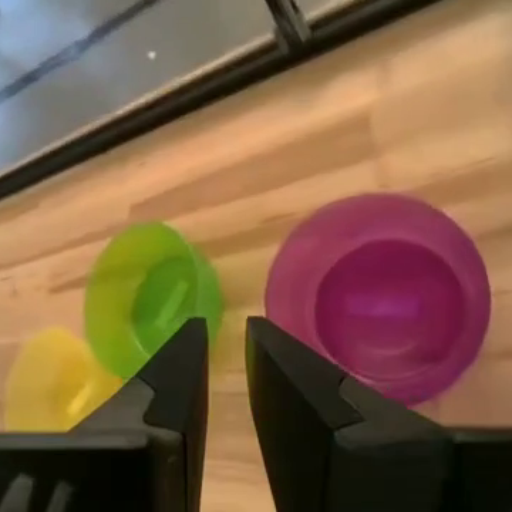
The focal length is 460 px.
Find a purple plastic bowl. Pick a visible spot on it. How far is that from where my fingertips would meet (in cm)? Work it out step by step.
Where the fingertips would meet: at (232, 335), depth ~ 10.9 cm
Purple plastic bowl: at (376, 293), depth ~ 30.0 cm
Ahead = object depth - fingertip depth = 30.0 - 10.9 = 19.1 cm
Right of the fingertips ~ 11.2 cm
Down from the fingertips ~ 0.6 cm
Distance = sqrt(ahead**2 + right**2 + down**2) = sqrt(19.1**2 + 11.2**2 + 0.6**2) = 22.1 cm
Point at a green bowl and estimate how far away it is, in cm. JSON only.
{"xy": [152, 286], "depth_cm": 41.3}
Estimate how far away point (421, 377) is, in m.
0.272
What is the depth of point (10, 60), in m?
2.755
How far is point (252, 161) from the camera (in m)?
0.381
